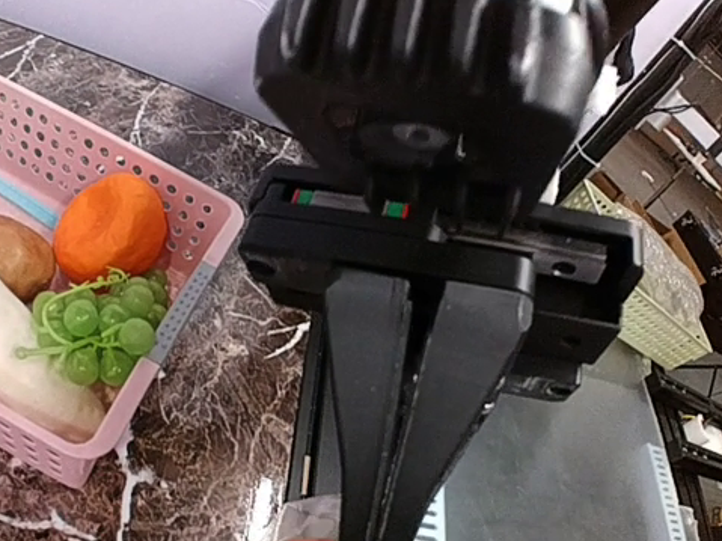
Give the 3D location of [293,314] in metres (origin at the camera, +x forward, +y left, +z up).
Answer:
(0.423, 0.056, -0.036)

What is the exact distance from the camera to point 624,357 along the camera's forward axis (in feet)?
2.163

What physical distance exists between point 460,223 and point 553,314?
0.112ft

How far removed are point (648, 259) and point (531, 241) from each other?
64.5 cm

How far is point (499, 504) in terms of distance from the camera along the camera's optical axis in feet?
1.280

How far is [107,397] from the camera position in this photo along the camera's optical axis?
25.7cm

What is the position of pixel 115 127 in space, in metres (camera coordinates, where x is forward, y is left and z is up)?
(0.464, 0.244, 0.145)

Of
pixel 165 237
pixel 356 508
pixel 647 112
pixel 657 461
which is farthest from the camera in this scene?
pixel 647 112

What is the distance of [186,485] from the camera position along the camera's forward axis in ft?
0.939

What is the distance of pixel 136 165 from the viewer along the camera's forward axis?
13.33 inches

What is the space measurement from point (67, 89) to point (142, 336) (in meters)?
0.379

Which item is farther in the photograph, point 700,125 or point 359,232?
point 700,125

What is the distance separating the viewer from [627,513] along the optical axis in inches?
17.96

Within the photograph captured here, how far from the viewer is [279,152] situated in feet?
1.872

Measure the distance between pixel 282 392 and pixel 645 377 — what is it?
0.550 m

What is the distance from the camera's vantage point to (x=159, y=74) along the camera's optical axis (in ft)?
2.030

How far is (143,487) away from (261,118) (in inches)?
19.79

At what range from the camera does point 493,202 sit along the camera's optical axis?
76mm

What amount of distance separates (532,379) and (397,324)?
0.060 metres

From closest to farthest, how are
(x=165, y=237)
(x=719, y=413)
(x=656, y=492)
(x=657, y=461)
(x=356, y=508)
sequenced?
1. (x=356, y=508)
2. (x=165, y=237)
3. (x=656, y=492)
4. (x=657, y=461)
5. (x=719, y=413)

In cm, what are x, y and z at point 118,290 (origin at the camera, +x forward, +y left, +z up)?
(27.5, 13.9, -1.0)

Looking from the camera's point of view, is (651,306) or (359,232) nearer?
(359,232)

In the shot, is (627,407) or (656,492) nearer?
(656,492)
